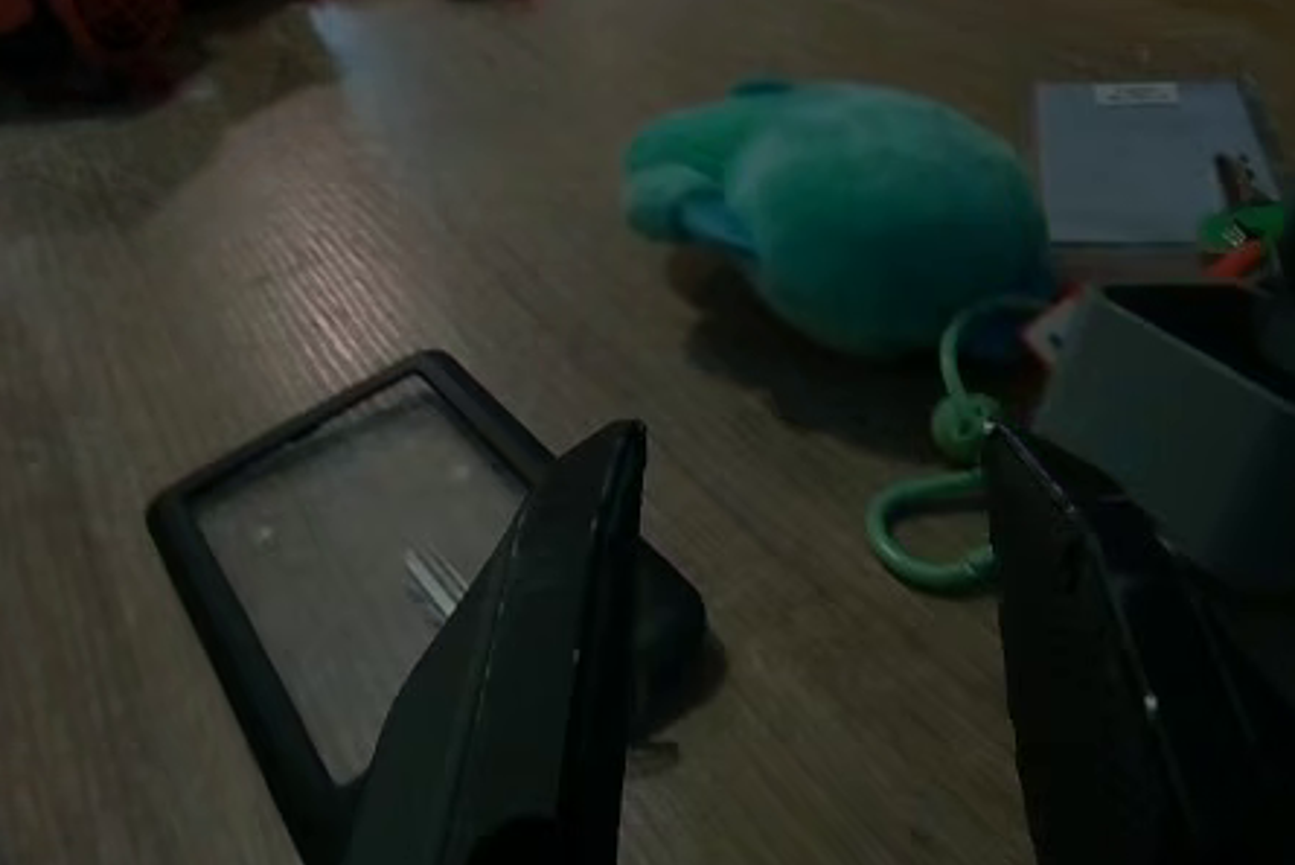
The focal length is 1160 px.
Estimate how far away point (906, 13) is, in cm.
40.4
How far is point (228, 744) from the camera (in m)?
0.19
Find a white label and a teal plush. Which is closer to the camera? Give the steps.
White label: pixel (1121, 91), depth ≈ 33.2 cm
Teal plush: pixel (877, 214), depth ≈ 22.3 cm
Comparison: 22.3 < 33.2
Answer: teal plush
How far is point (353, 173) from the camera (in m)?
0.36
